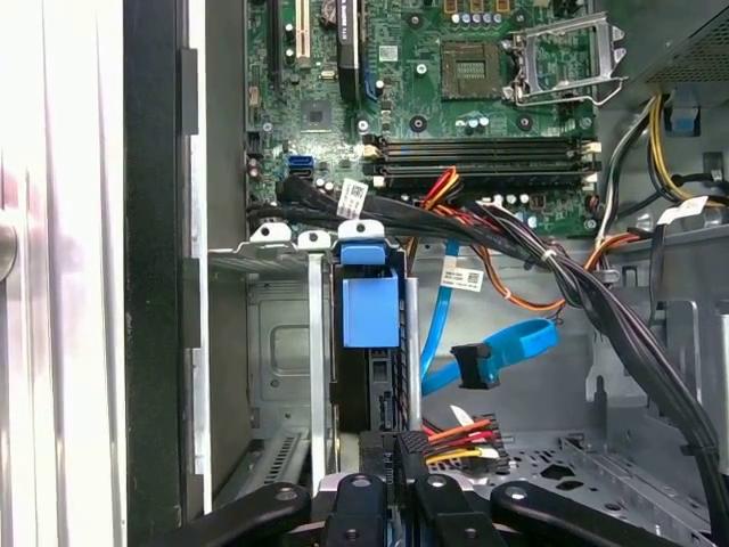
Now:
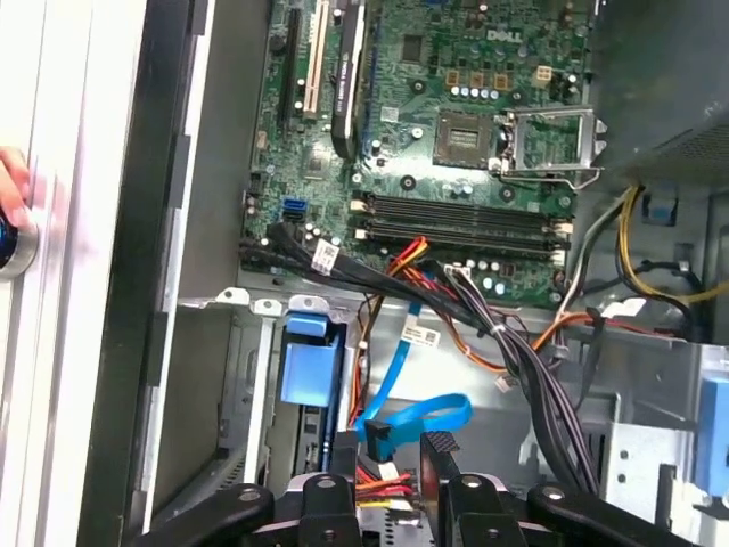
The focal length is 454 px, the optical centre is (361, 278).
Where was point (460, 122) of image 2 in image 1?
[465, 52]
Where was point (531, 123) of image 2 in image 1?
[539, 44]
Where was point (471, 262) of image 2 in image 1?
[498, 197]
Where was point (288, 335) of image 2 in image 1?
[341, 270]
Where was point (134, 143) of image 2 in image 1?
[132, 61]
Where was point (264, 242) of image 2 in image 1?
[274, 204]
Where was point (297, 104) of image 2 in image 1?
[288, 52]
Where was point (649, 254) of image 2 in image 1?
[677, 169]
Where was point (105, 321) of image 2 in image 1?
[125, 277]
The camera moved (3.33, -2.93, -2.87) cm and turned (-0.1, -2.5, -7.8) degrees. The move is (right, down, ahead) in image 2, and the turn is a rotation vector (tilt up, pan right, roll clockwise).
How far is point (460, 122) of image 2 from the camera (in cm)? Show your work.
In image 1: (465, 52)
Lens distortion: small
With the camera's turn undone = (465, 52) rotated by (0.1, 2.5, 7.8) degrees = (516, 66)
Parallax in x = 516 - 460 = 56 px
Pixels from centre = 516 - 361 = 155 px
Depth = (focal length * move right - pixels from centre * move ahead) / parallax = (454 * 3.33 - 155 * (-2.87)) / 56 = (1511.82 - (-444.85)) / 56 = 1956.67 / 56 = 34.9 cm
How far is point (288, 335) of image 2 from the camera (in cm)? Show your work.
In image 1: (341, 270)
Lens distortion: small
With the camera's turn undone = (341, 270) rotated by (0.1, 2.5, 7.8) degrees = (362, 268)
Parallax in x = 362 - 288 = 74 px
Pixels from centre = 362 - 361 = 1 px
Depth = (focal length * move right - pixels from centre * move ahead) / parallax = (454 * 3.33 - 1 * (-2.87)) / 74 = (1511.82 - (-2.87)) / 74 = 1514.69 / 74 = 20.5 cm
